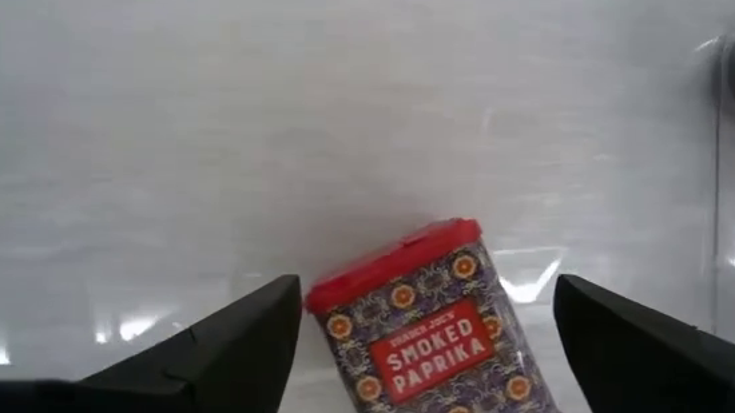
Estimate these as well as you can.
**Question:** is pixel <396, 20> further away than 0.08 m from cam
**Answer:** yes

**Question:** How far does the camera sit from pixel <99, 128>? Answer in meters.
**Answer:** 0.184

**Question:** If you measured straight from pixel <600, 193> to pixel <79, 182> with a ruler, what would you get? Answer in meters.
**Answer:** 0.227

